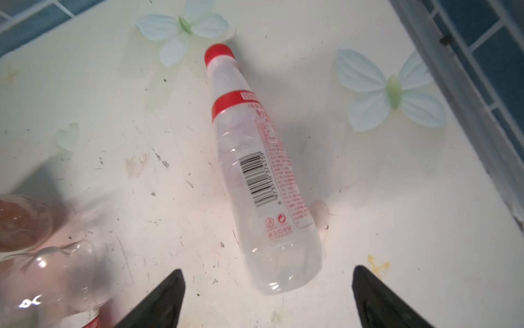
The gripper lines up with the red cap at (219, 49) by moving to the left.
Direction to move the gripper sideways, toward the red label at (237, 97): left.
